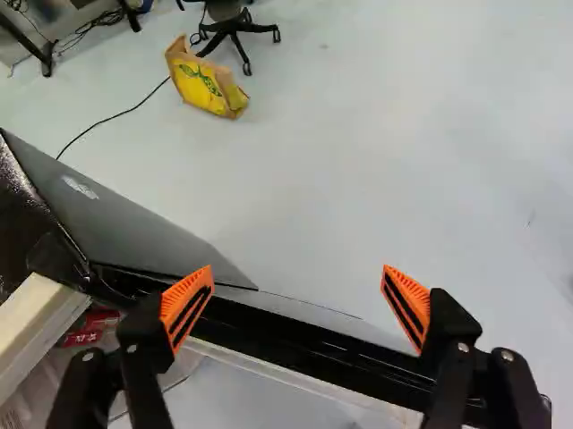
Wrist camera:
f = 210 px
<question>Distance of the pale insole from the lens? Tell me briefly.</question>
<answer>I can't see the pale insole here.</answer>
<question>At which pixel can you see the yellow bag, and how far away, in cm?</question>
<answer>(206,85), 124.7 centimeters</answer>
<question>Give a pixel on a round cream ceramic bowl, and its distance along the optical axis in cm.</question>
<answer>There isn't a round cream ceramic bowl in this view.</answer>
